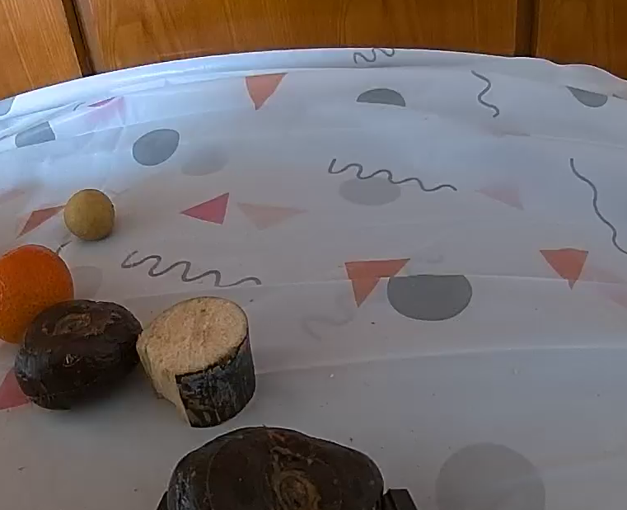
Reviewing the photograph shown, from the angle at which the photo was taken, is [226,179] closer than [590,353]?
No

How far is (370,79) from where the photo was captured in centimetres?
30.4

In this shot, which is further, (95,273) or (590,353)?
(95,273)

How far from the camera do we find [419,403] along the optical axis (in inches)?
5.57

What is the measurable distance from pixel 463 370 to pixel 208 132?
0.716ft

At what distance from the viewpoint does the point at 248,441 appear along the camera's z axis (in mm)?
105

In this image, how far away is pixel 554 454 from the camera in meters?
0.123

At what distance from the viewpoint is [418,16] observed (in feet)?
1.278

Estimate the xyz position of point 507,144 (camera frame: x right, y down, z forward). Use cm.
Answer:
(9.9, -6.0, 24.6)

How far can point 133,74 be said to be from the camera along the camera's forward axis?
1.334ft

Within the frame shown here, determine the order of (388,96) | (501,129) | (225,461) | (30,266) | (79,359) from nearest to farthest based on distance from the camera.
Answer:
(225,461) < (79,359) < (30,266) < (501,129) < (388,96)

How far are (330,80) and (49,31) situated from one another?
11.43 inches

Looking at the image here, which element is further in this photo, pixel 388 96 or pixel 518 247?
pixel 388 96

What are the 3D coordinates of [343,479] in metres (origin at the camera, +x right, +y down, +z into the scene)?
(0.007, 0.048, 0.102)

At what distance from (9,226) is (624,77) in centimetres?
49.8

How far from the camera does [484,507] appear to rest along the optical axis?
113mm

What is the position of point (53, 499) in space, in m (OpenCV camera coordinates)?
(-0.074, 0.066, 0.117)

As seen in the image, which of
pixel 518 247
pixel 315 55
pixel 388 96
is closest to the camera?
pixel 518 247

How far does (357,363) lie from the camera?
15.5cm

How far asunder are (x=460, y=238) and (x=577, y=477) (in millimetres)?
117

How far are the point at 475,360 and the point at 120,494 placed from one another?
114 mm

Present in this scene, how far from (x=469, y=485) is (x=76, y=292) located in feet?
0.559

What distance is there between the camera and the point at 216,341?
136 mm
